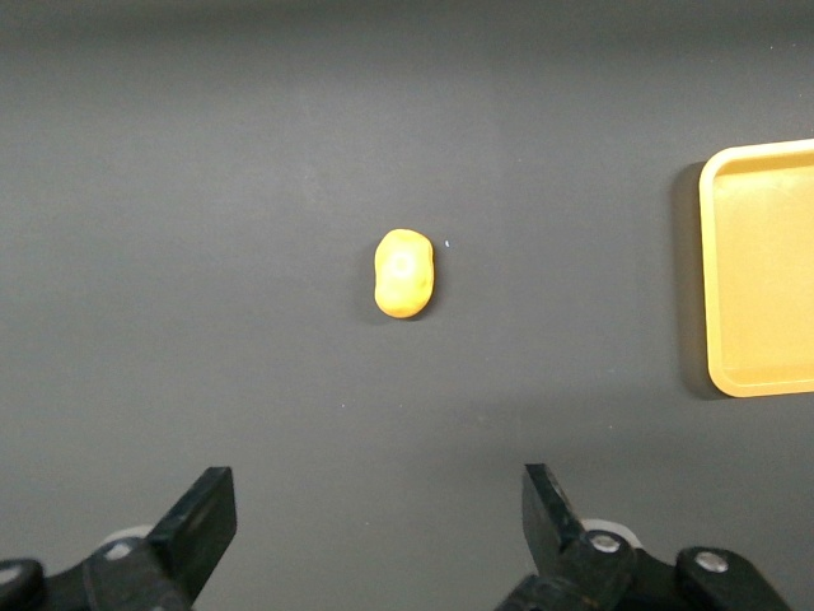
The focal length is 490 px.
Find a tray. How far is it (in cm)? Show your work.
Pixel: (758, 266)
Edge pixels: (756, 145), (756, 395)
Span in pixels = 395 - 145 = 250 px
Actual span ≈ 26.1 cm
Depth = focal length * actual span / span in pixels = 490 * 26.1 / 250 = 51.2 cm
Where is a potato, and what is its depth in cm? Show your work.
Pixel: (405, 271)
Edge pixels: (404, 229), (404, 318)
Span in pixels = 318 - 229 = 89 px
Actual span ≈ 9.3 cm
Depth = focal length * actual span / span in pixels = 490 * 9.3 / 89 = 51.2 cm
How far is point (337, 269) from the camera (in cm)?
55.8
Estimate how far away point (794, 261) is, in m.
0.53
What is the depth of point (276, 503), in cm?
58.2
